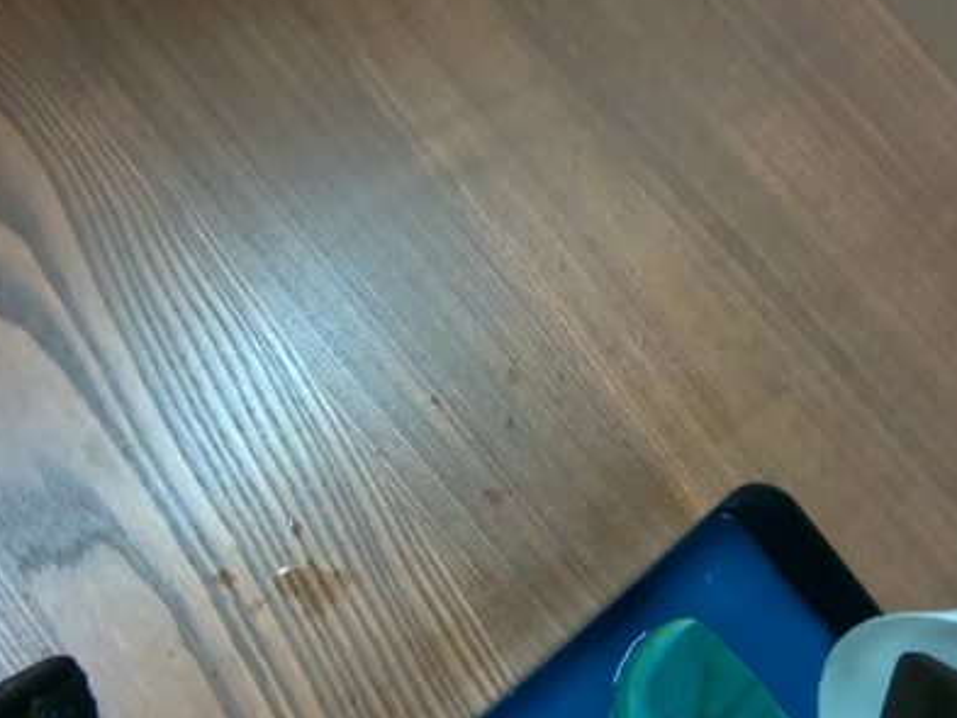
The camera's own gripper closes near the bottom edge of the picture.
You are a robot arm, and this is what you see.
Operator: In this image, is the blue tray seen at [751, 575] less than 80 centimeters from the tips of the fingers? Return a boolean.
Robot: true
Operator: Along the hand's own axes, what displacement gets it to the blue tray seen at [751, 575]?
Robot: 13.3 centimeters to the right, 17.6 centimeters down and 25.6 centimeters forward
